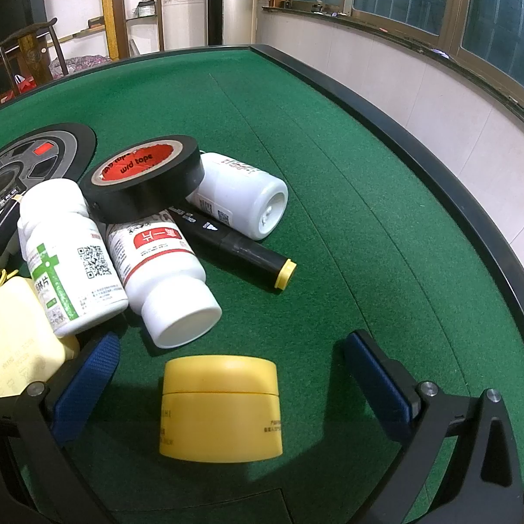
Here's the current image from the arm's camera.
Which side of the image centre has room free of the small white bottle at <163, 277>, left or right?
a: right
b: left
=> a
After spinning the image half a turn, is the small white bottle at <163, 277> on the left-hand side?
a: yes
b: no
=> b
